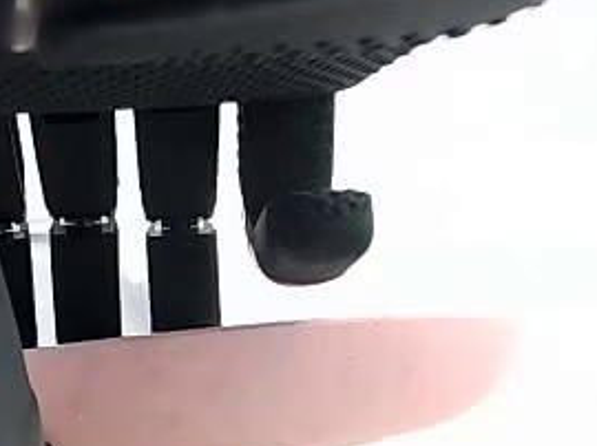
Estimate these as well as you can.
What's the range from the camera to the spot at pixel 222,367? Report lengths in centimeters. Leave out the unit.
10.9
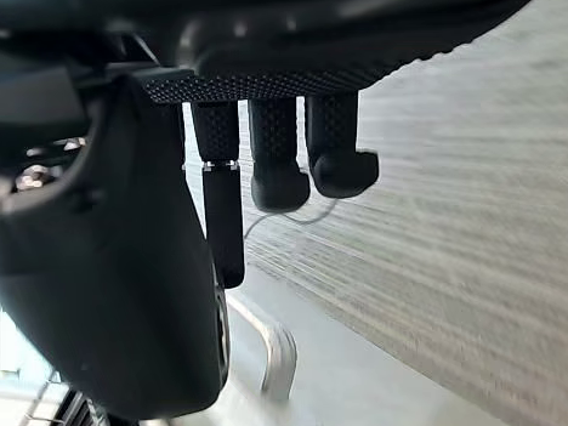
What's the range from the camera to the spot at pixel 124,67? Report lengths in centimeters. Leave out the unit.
6.0
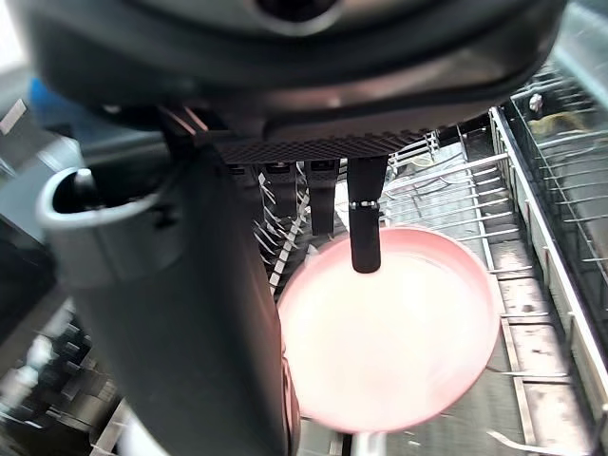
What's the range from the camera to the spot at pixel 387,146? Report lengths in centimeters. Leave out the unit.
7.4
